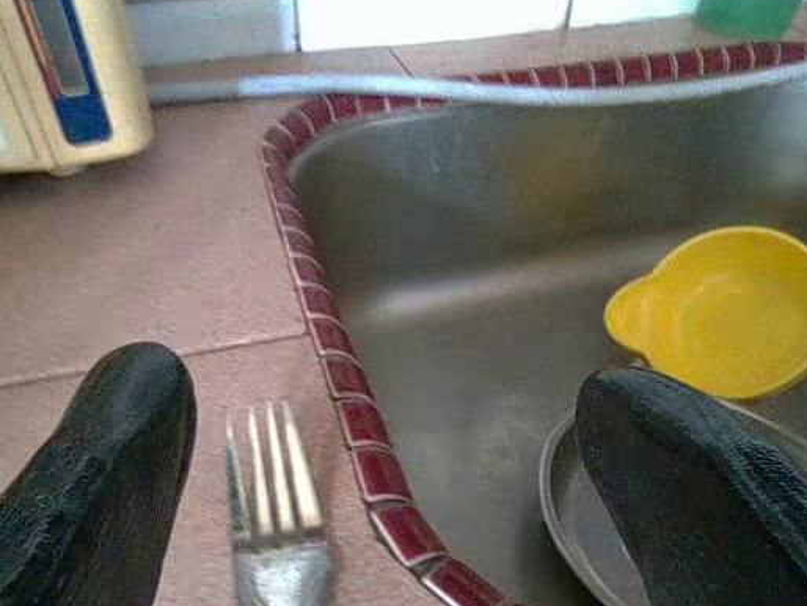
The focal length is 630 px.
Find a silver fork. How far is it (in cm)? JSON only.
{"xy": [280, 547], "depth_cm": 16.6}
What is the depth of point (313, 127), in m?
0.349
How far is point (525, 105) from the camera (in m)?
0.377
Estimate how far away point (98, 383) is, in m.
0.087
